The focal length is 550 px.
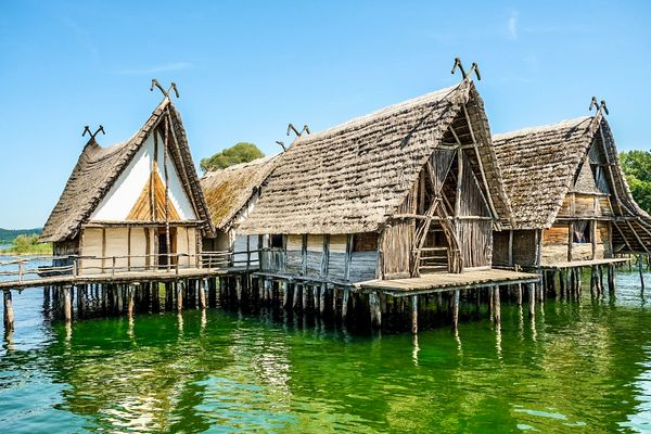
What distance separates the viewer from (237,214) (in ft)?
80.6

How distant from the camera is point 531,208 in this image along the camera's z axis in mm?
23219

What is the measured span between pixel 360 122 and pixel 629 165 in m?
52.5

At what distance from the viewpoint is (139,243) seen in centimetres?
2214

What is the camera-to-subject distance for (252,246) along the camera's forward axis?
2550cm

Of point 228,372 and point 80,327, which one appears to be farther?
point 80,327

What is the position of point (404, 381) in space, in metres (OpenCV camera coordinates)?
(1.71, 3.57, 11.94)

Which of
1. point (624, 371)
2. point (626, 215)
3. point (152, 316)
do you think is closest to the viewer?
point (624, 371)

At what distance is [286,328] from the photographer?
60.4ft

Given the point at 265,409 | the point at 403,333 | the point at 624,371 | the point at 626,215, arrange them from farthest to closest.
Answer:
the point at 626,215 → the point at 403,333 → the point at 624,371 → the point at 265,409

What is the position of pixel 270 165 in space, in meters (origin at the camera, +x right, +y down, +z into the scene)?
(-2.52, -2.37, 25.31)

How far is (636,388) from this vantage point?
451 inches

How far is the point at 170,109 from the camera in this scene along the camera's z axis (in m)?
21.9

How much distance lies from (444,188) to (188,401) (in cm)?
1250

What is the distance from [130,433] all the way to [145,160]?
47.8 ft

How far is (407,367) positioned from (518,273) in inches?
285

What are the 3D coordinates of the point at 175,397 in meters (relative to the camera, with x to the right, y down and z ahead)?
(-3.01, 3.62, 11.01)

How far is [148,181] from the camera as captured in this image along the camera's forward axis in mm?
22016

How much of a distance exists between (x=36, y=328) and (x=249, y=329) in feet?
24.5

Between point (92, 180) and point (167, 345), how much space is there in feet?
36.4

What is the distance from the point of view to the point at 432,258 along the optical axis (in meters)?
20.0

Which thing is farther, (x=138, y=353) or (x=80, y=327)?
(x=80, y=327)

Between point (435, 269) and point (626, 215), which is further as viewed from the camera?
point (626, 215)
